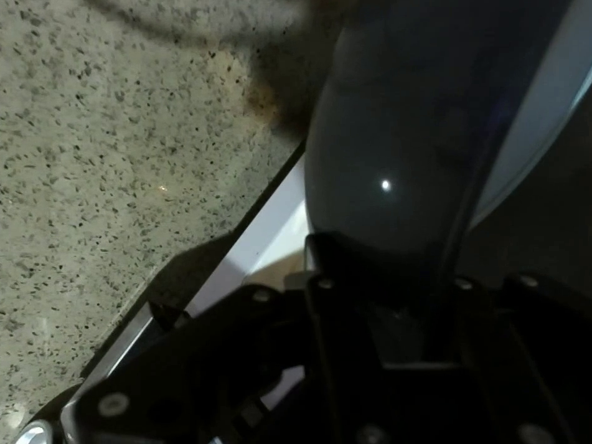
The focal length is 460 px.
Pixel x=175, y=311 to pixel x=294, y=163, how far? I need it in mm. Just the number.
141
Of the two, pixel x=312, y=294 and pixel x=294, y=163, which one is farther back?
pixel x=294, y=163
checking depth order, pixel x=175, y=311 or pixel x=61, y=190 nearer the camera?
pixel x=61, y=190
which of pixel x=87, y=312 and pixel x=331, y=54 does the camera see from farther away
pixel x=331, y=54
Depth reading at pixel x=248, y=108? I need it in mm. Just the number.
307
